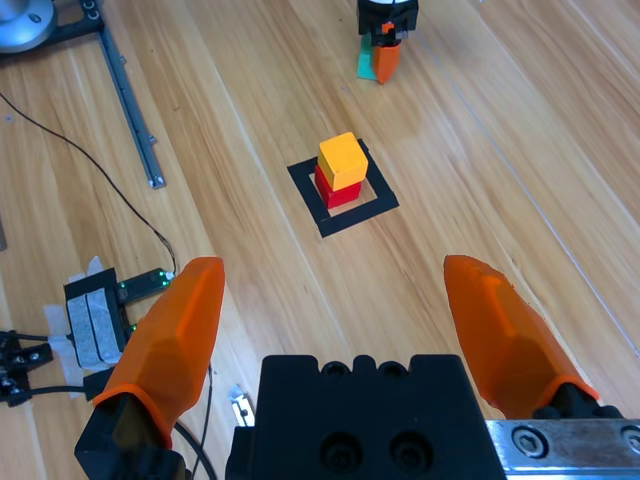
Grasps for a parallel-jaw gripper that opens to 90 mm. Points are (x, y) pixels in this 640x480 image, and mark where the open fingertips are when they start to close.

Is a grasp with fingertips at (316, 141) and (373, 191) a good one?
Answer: Yes

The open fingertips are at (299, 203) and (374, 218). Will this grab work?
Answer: No

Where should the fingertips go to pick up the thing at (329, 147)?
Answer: [[304, 166], [377, 175]]

